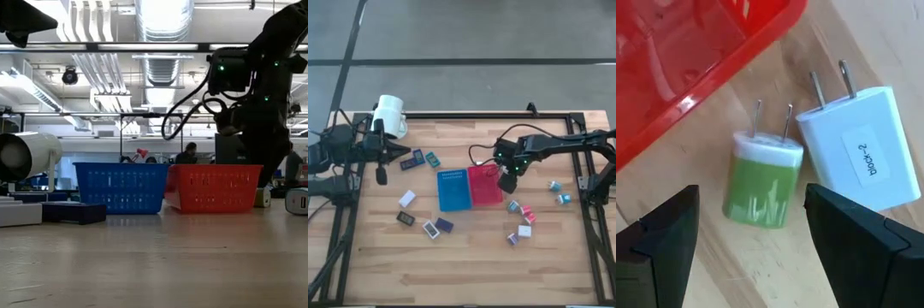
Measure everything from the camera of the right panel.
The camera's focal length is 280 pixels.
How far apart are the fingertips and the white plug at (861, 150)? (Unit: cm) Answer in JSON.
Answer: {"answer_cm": 4.7}
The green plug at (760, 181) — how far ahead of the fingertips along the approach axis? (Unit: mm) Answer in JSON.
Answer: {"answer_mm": 13}
